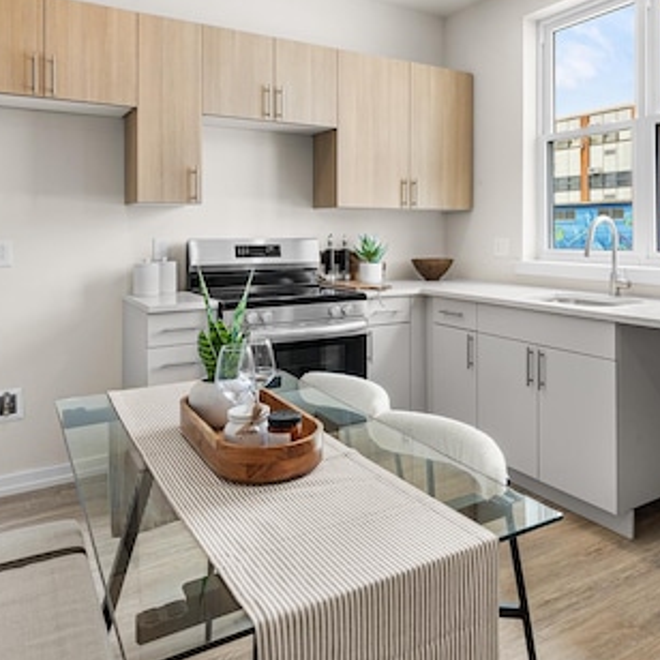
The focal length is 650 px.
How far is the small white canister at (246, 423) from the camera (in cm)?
135.5
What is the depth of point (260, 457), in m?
1.29
